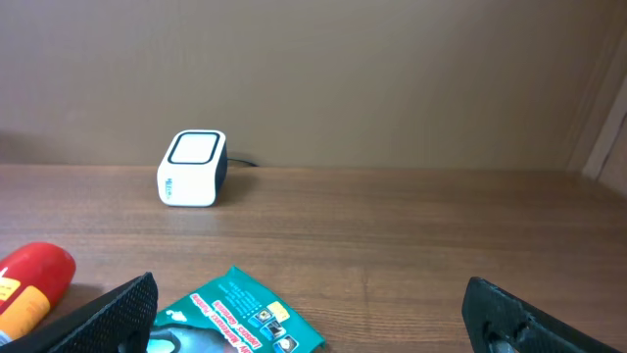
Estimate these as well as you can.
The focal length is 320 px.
How far forward of the tool tip is the teal packet, along the tool axis (millimeters)?
132 mm.
sideways offset the teal packet vs gripper
(in millimeters)
Left: 71 mm.
Gripper vs the teal packet in the camera picture: move up or move down to point straight at it?
Down.
